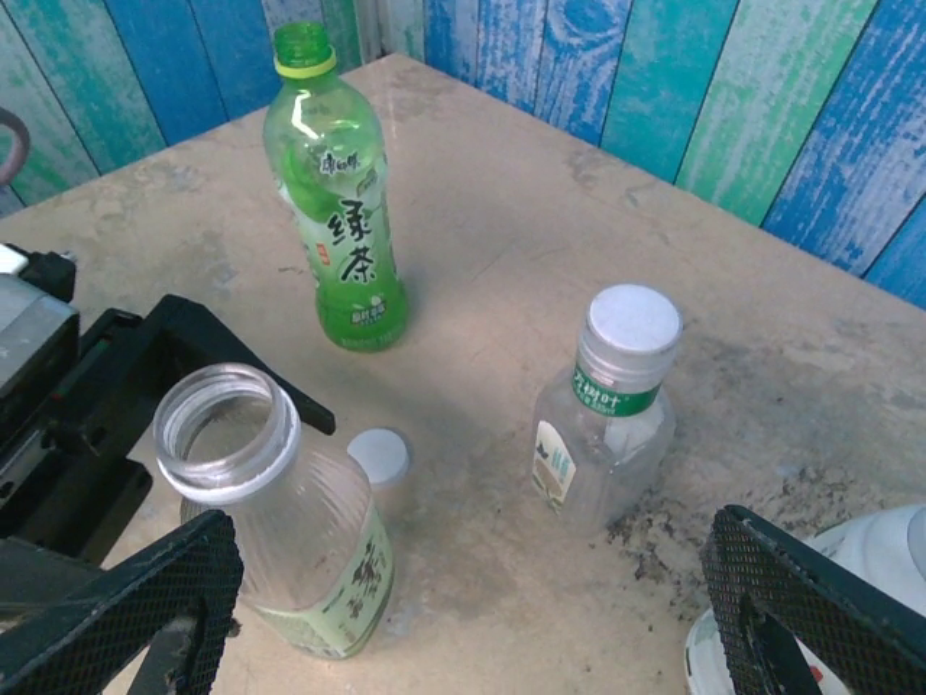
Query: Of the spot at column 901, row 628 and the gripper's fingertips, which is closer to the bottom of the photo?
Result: The spot at column 901, row 628.
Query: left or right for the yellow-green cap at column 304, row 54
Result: Left.
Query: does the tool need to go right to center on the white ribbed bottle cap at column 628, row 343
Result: Yes.
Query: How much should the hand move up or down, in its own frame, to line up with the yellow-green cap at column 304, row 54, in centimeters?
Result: Up 7.1 centimeters.
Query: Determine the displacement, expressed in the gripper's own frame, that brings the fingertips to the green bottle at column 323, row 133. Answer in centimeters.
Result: Left 7.7 centimeters, up 3.4 centimeters, forward 23.9 centimeters.
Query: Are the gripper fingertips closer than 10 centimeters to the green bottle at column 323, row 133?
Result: No.
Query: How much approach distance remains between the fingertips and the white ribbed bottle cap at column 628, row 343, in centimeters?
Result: Around 12.9 centimeters.
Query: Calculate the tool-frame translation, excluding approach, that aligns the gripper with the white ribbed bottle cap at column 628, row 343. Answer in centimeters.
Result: Right 6.2 centimeters, down 3.0 centimeters.
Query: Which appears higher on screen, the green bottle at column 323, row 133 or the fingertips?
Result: The green bottle at column 323, row 133.
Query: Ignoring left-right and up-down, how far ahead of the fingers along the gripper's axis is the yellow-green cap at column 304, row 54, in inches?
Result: Around 9.4 inches.
